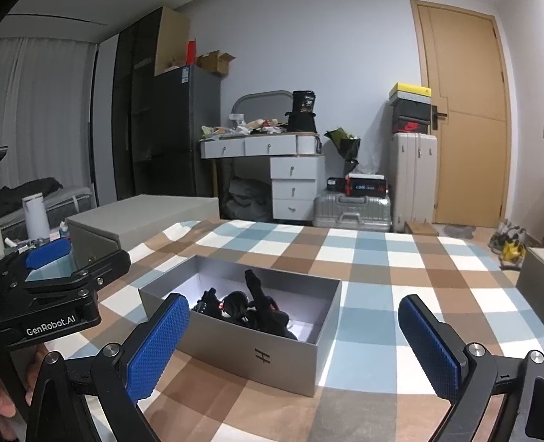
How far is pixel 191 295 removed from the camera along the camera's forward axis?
0.293 metres

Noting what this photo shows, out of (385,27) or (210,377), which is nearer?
(210,377)

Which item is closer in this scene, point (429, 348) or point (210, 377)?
point (429, 348)

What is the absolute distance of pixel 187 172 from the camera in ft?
6.583

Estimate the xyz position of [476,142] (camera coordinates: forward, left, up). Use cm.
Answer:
(150.7, -169.6, 67.5)

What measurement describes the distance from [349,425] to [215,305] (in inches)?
6.63

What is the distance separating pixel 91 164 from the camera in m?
2.535

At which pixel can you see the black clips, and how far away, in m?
[256,306], 0.219 m

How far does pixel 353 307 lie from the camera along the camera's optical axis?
278mm

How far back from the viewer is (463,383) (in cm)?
4.6

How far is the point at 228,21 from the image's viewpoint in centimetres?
197.1

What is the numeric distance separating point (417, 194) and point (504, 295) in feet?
4.410

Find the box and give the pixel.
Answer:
(256, 351)

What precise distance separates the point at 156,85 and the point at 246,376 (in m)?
2.455

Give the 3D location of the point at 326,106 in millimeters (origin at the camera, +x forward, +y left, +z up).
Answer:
(1915, -442, 961)

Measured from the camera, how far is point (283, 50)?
1893mm

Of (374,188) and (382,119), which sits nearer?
(374,188)

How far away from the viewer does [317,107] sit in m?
1.945

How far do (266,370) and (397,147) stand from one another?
1.568 m
